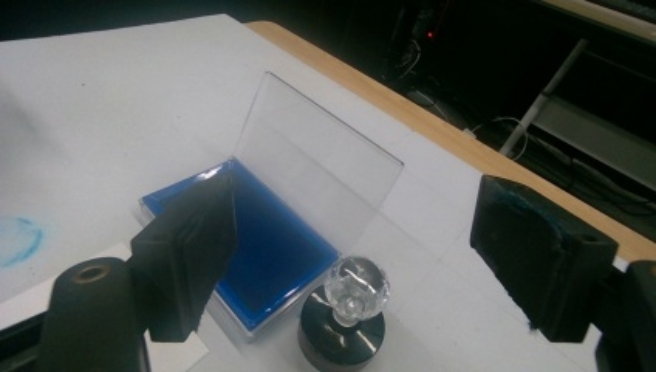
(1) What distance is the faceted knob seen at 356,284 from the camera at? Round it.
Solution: Somewhere near 17cm.
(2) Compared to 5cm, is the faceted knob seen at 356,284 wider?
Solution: No.
